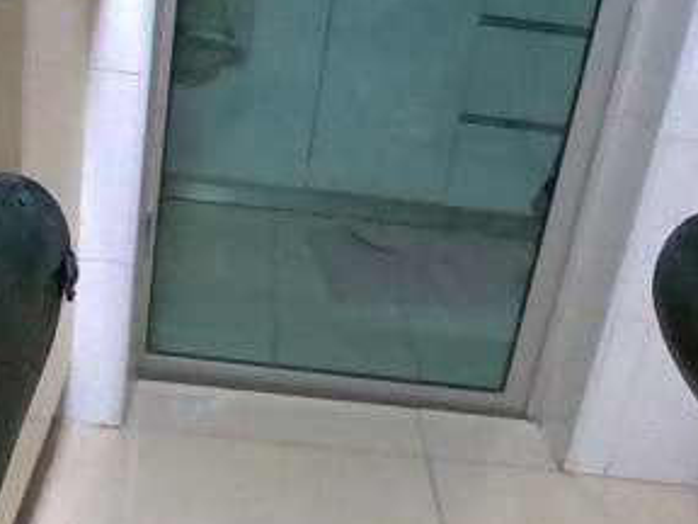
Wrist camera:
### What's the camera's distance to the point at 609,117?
About 1297 mm from the camera.

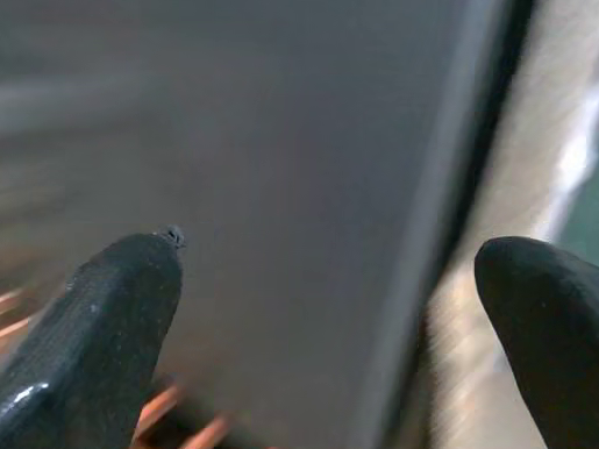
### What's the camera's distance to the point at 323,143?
About 228 mm from the camera.

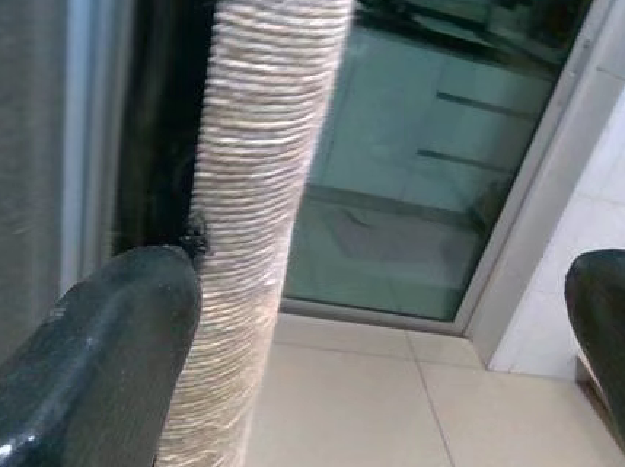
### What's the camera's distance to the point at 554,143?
About 1268 mm from the camera.

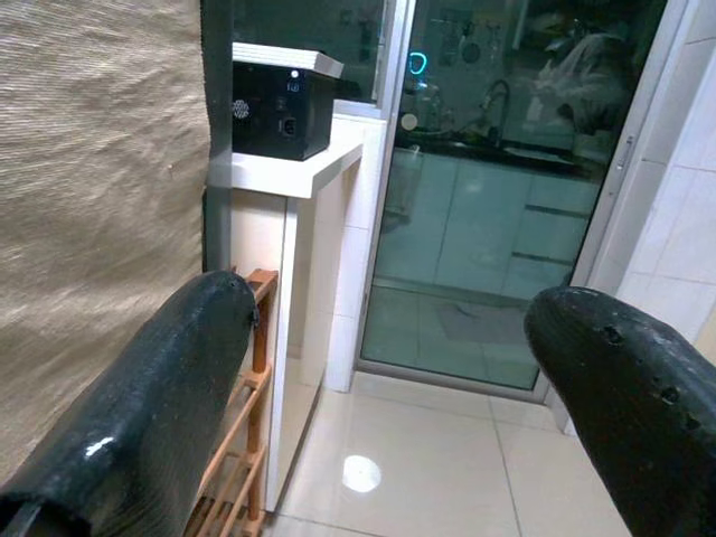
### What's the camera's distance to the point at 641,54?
About 1037 mm from the camera.

